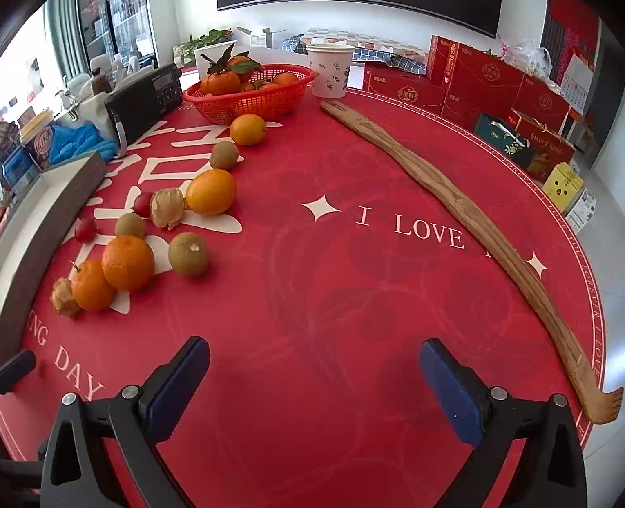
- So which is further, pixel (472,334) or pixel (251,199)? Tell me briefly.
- Probably pixel (251,199).
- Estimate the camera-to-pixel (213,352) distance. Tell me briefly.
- I'd estimate 118 mm.
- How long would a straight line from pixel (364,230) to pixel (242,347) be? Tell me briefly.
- approx 107 mm
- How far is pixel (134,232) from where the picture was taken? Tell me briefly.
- That's 149 mm.
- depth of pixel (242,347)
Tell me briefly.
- Somewhere near 121 mm.
